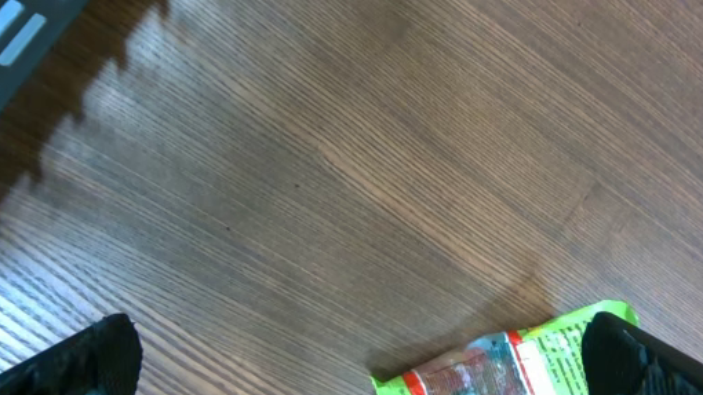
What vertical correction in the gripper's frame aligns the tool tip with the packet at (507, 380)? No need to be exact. 6 inches down
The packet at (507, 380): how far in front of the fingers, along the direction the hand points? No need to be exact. 5 inches
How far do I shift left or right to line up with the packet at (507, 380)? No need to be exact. 3 inches to the right
